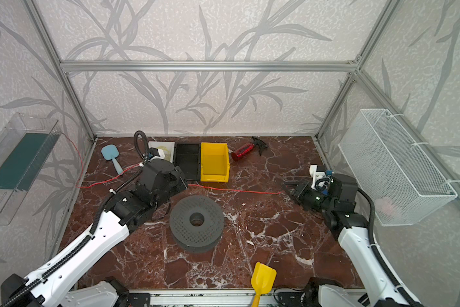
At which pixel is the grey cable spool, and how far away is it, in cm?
(198, 239), 82.5 cm
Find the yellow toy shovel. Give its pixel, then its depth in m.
(263, 279), 0.796 m
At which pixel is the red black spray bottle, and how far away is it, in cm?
(240, 150), 112.7 cm
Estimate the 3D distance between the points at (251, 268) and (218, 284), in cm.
12.7
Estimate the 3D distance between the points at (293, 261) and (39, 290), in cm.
77.0
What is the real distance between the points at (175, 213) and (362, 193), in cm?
60.5
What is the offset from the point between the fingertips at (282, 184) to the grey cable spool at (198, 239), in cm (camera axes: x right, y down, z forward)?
-29.1, 19.0, 0.5
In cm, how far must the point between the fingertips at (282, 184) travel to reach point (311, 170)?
10.3
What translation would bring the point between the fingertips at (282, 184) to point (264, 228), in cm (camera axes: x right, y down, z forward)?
-3.6, 18.1, 10.1
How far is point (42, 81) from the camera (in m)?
0.893
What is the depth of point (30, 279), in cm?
40.4
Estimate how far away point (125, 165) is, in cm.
111.5
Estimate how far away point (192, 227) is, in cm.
85.9
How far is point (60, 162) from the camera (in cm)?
100.9
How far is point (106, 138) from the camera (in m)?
1.241
